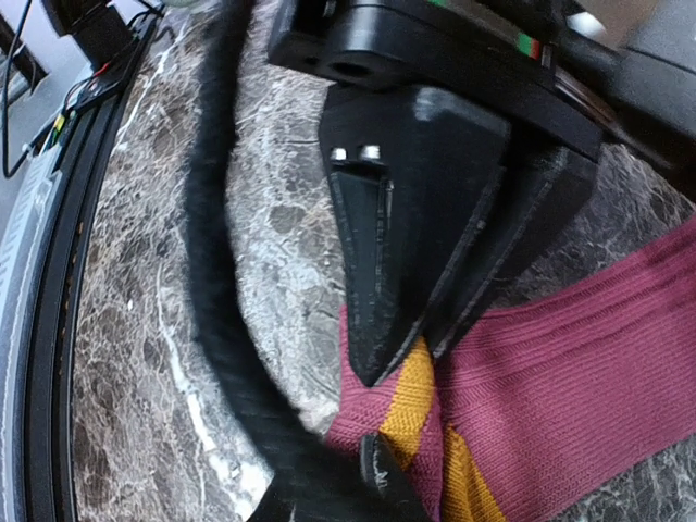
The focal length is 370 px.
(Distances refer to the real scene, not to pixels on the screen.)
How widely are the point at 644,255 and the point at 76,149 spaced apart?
39.5 centimetres

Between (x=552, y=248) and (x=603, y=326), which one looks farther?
(x=552, y=248)

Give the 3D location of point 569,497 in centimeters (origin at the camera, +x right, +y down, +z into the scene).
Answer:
(7.0, 7.1, 8.1)

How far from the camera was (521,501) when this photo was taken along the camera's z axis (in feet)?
0.275

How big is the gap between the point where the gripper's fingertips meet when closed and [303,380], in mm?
37

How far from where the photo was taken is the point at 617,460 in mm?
82

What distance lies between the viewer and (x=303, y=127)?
194 millimetres

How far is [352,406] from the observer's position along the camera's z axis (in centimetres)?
9.7

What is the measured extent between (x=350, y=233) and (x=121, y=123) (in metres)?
0.265

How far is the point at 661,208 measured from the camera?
0.122 metres

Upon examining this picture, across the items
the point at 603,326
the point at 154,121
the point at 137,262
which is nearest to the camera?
the point at 603,326

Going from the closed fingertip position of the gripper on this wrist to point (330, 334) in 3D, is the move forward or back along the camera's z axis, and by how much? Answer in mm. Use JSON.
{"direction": "forward", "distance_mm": 40}

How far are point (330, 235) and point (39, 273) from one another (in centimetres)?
20.3

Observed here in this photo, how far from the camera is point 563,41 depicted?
59 mm

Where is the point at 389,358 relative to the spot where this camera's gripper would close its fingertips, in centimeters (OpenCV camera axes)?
(1.3, -2.7, 0.0)

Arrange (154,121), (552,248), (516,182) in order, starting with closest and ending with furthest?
(516,182) < (552,248) < (154,121)

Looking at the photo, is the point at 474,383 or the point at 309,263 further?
the point at 309,263

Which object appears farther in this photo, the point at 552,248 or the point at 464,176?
the point at 552,248

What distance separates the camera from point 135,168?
0.220m

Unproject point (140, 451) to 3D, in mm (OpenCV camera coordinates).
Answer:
(-81, 78, 125)

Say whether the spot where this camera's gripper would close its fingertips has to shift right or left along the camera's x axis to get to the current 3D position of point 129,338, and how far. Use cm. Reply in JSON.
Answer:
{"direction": "left", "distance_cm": 9.8}

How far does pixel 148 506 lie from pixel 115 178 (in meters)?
0.203

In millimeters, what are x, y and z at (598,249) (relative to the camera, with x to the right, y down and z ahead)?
(103, -5, 123)

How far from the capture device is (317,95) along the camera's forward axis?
0.681 feet

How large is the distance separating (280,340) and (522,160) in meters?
0.103

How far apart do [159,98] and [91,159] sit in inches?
2.93

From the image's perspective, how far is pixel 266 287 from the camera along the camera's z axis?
0.491 feet
